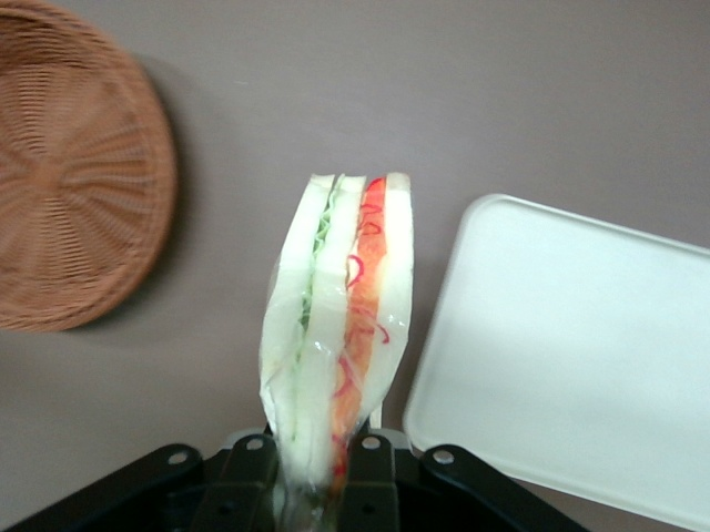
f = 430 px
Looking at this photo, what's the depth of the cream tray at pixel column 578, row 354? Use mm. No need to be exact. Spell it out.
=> Four hundred nineteen millimetres.
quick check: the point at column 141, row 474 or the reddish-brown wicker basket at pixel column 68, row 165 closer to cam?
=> The point at column 141, row 474.
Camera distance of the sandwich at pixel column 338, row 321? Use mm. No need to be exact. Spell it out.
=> One hundred thirty-three millimetres.
